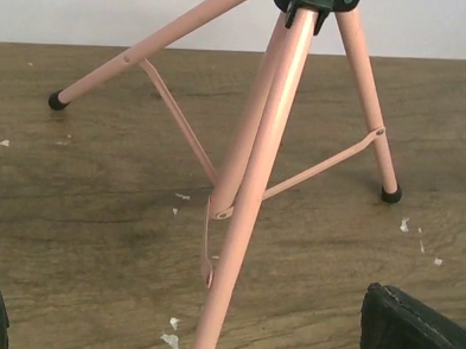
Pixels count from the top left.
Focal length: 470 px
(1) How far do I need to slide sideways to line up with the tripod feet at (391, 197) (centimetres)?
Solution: right: 22.0 cm
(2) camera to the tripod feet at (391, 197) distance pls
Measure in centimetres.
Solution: 48.5 cm
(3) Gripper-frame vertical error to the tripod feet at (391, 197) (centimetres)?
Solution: down: 18.2 cm
